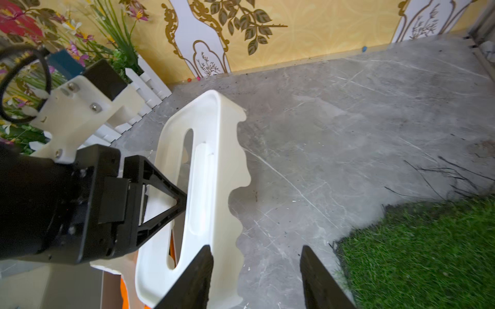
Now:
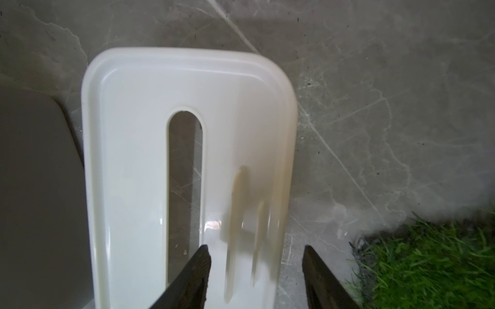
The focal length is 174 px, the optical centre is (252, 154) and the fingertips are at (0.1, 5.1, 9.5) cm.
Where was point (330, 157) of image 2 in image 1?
[312, 206]
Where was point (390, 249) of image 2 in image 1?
[346, 242]
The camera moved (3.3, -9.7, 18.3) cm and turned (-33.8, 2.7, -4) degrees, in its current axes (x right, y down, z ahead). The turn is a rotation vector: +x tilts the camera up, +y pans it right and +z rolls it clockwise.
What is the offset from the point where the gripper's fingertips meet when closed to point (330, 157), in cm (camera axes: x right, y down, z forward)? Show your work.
In image 1: (312, 206)
Lens distortion: small, but non-square pixels can throw off triangulation
Estimated depth ≈ 13.0 cm
Right of the camera = (x - centre x) * depth / focal length = (330 - 252) * 13.0 / 174 = 5.8 cm
Down from the camera = (y - centre y) * depth / focal length = (157 - 154) * 13.0 / 174 = 0.2 cm
Offset = (right, down, depth) - fingertips = (5.8, 0.2, 13.0) - (0.1, 5.1, 9.5) = (5.7, -4.9, 3.5) cm
Between the fingers? no
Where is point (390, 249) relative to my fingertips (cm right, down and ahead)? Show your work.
In image 1: (346, 242)
Lens distortion: small
With the camera's turn undone = (346, 242) rotated by (33.8, -2.7, 4) degrees = (324, 137)
Disparity in y = 137 - 249 = -112 px
Pixels from centre = 137 - 154 = -17 px
Depth = (focal length * move down - pixels from centre * move ahead) / disparity = (174 * (-9.7) - (-17) * 18.3) / (-112) = (-1687.8 - (-311.1)) / (-112) = -1376.7 / (-112) = 12.3 cm
Right of the camera ≈ 9.8 cm
Down from the camera ≈ 6.3 cm
Offset = (right, down, depth) - fingertips = (9.8, 6.3, 12.3) - (0.1, 5.1, 9.5) = (9.7, 1.2, 2.8) cm
Between the fingers? no
